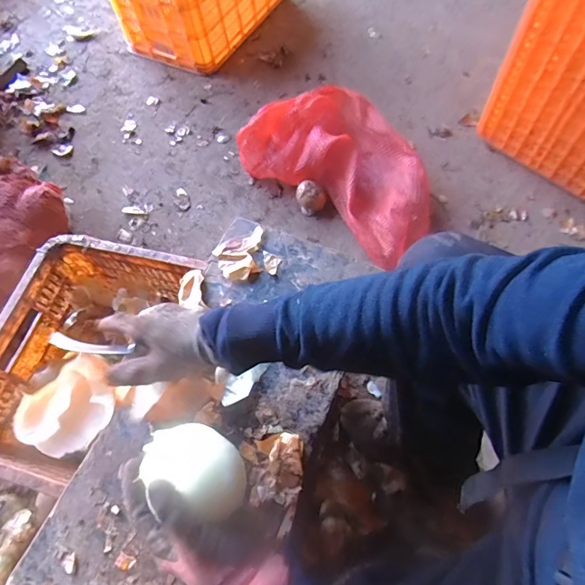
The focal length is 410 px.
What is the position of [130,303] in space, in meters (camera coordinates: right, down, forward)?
(-0.276, 0.020, 0.703)

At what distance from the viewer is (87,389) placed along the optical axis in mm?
467

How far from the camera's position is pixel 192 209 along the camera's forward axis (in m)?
1.053

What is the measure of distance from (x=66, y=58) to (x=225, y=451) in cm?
144.4

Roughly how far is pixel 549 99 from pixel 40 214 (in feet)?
3.854

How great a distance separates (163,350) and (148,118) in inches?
38.55

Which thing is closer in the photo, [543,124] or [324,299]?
[324,299]

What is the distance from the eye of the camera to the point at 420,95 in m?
1.239

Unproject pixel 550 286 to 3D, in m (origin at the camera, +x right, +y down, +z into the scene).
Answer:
(0.169, -0.004, 0.271)

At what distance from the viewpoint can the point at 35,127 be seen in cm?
119.0

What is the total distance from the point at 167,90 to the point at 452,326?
3.929 feet

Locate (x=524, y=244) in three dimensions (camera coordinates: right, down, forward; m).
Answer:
(0.565, -0.117, 1.007)

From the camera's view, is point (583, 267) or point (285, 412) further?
point (285, 412)

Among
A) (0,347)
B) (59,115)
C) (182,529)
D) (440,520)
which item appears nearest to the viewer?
(182,529)

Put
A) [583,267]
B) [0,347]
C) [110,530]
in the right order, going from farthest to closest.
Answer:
[0,347]
[110,530]
[583,267]

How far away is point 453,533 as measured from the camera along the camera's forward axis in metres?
0.737

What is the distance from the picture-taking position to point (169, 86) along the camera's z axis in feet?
4.013

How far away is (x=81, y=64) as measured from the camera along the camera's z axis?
4.258 ft

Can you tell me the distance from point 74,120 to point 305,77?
68.3 centimetres

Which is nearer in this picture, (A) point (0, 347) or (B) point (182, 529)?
(B) point (182, 529)

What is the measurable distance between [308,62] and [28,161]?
0.846m

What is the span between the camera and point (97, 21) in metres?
1.377

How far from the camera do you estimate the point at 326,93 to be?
0.978 meters
